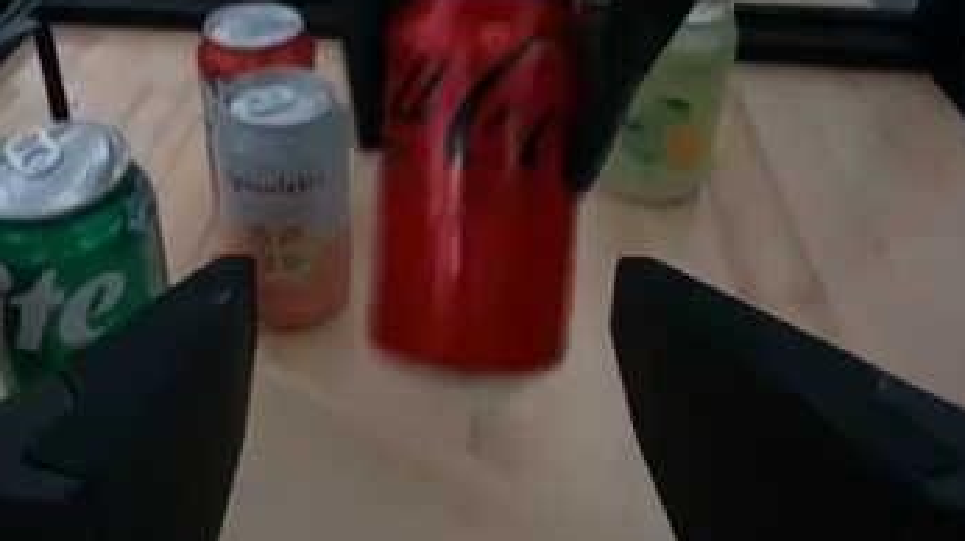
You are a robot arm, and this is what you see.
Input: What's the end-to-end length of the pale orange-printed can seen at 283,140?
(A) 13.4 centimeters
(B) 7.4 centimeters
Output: (A) 13.4 centimeters
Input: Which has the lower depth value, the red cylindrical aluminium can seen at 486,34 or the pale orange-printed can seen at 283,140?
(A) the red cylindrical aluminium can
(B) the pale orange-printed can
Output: (A) the red cylindrical aluminium can
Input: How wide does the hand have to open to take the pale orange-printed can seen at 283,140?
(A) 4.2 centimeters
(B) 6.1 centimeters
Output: (B) 6.1 centimeters
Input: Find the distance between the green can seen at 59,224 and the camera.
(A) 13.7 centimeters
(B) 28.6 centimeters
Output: (B) 28.6 centimeters
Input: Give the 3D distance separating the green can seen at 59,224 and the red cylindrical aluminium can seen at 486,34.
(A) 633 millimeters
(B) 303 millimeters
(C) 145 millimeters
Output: (C) 145 millimeters
